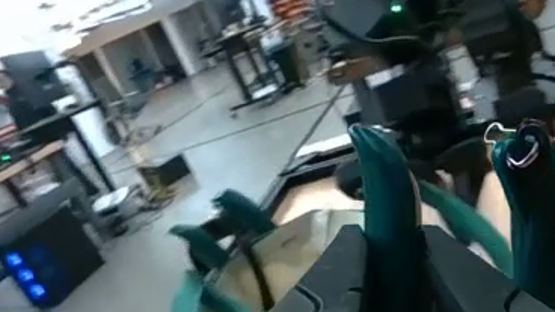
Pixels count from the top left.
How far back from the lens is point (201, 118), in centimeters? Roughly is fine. About 563 centimeters
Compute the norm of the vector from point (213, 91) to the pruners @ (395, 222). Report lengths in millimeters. About 5753 millimeters
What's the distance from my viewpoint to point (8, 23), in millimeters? About 4920 millimeters
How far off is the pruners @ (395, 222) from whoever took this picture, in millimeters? About 94 millimeters
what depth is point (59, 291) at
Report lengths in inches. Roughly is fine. About 137 inches
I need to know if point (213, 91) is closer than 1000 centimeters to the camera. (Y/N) Y
